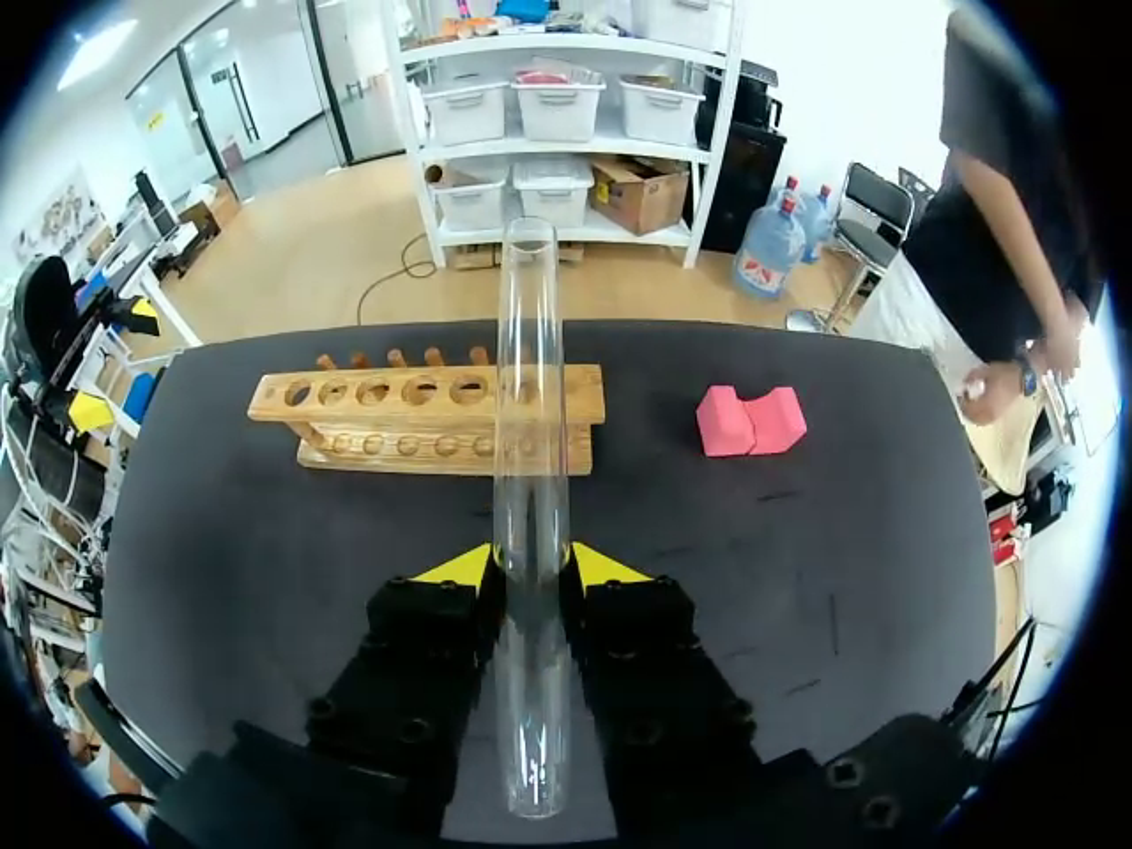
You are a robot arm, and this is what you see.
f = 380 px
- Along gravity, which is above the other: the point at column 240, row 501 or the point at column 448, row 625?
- The point at column 448, row 625
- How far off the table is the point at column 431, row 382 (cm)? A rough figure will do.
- About 8 cm
